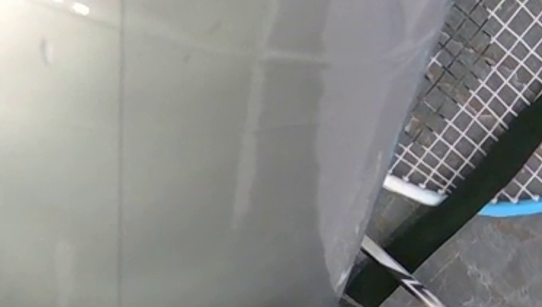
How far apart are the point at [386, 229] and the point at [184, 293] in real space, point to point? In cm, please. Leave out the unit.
25.5
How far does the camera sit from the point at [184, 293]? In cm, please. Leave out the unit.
7.3
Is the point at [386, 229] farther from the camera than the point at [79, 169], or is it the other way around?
point at [386, 229]
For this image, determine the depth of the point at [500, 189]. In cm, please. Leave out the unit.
32.3
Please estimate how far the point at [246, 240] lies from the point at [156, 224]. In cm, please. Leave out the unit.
1.1
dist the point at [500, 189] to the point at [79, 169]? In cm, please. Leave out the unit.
29.0
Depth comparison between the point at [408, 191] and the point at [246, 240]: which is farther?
point at [408, 191]
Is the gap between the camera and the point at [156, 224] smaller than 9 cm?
Yes
